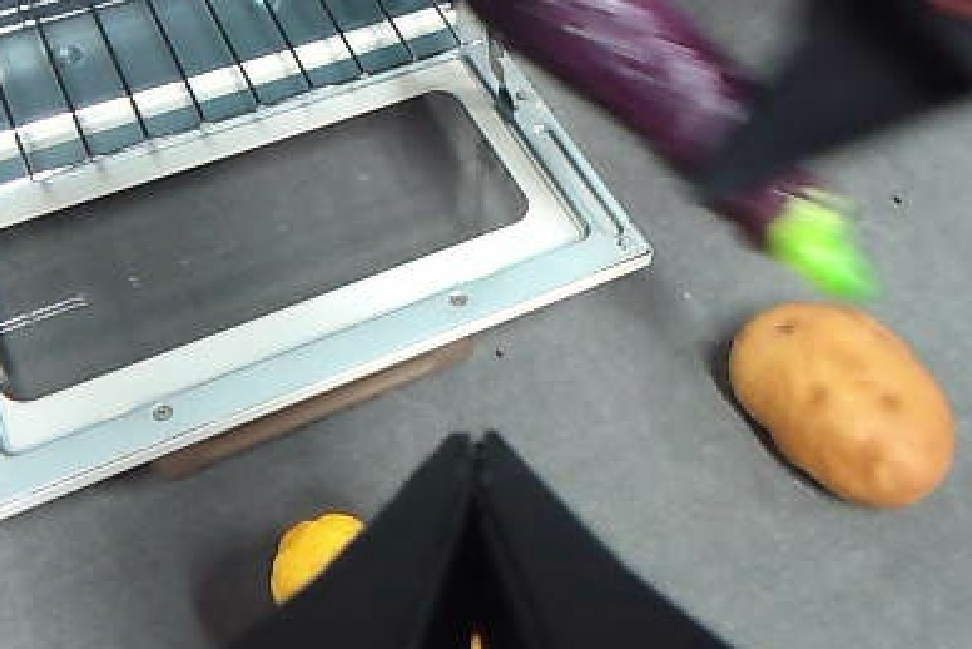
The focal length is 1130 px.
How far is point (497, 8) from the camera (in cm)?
30.9
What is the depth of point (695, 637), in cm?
8.5
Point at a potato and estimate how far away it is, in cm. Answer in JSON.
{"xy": [840, 392], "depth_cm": 42.9}
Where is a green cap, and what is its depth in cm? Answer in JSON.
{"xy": [812, 239], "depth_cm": 29.4}
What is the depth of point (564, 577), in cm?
9.4
